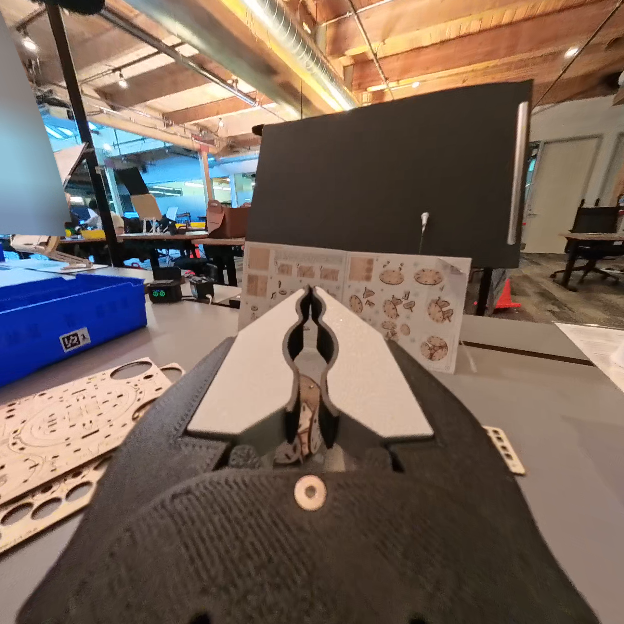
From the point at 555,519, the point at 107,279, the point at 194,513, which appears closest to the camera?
the point at 194,513

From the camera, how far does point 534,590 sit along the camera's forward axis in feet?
0.128

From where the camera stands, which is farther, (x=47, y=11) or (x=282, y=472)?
(x=47, y=11)

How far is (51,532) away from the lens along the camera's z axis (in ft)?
0.630

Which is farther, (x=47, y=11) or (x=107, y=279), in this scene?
(x=47, y=11)

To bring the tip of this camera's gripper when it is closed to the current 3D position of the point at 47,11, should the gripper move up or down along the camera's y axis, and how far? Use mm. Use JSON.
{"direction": "up", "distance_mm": 1304}

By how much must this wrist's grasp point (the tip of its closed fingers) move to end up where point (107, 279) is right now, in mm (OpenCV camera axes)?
(-448, -56, 422)

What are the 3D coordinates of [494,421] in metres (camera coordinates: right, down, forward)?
(0.202, 0.121, 0.289)

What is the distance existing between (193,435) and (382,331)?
1.243 ft

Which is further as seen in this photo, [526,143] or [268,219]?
[268,219]

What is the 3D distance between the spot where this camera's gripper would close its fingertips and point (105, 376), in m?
0.385

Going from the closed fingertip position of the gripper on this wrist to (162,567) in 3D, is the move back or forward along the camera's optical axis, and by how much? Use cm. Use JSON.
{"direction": "back", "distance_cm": 11.2}

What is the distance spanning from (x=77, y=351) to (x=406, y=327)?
548 millimetres

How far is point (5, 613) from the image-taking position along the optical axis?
6.02 inches

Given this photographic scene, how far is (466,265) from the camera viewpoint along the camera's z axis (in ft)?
1.225

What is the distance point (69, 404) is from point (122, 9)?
498.5 cm

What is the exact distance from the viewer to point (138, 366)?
409 millimetres

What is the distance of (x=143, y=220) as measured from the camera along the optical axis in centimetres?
261.0

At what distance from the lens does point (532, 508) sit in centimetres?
20.3

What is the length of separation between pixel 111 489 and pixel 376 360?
0.238 feet

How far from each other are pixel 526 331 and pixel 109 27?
226.34 inches

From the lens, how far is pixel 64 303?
410mm

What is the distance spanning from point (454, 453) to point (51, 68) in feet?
22.196

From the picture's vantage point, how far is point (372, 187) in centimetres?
45.1

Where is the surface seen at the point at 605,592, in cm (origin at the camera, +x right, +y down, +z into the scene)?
(17.6, 16.8, 15.7)

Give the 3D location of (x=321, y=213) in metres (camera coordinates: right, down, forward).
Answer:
(0.018, -0.181, 0.481)

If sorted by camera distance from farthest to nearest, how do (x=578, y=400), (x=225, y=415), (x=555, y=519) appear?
(x=578, y=400) → (x=555, y=519) → (x=225, y=415)
